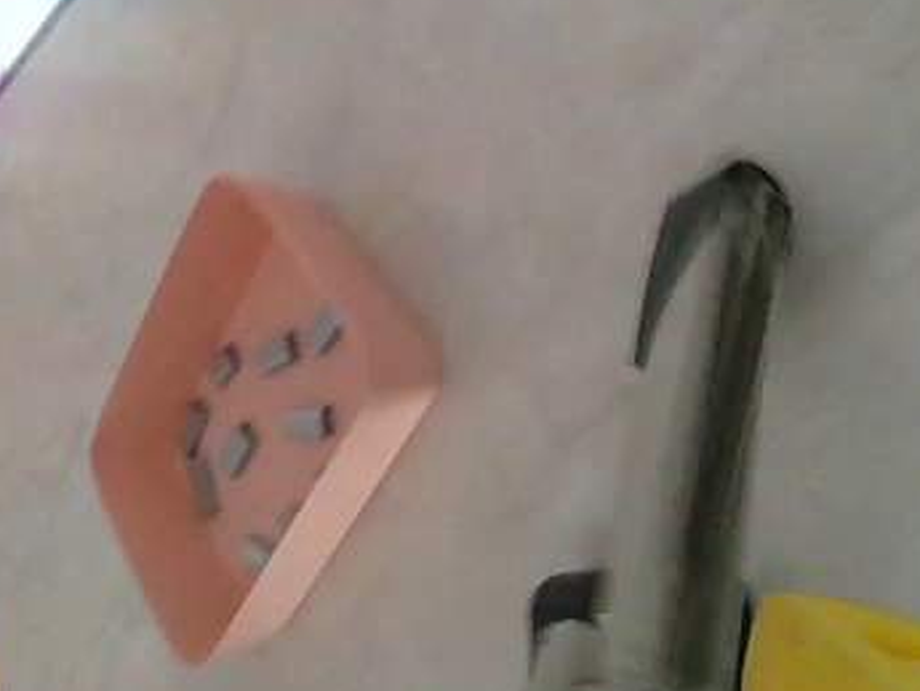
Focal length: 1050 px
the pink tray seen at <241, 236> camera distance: 45.6 cm.
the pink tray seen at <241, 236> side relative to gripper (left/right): Left.
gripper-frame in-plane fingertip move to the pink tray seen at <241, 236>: Left by 4.8 cm / down by 12.0 cm.
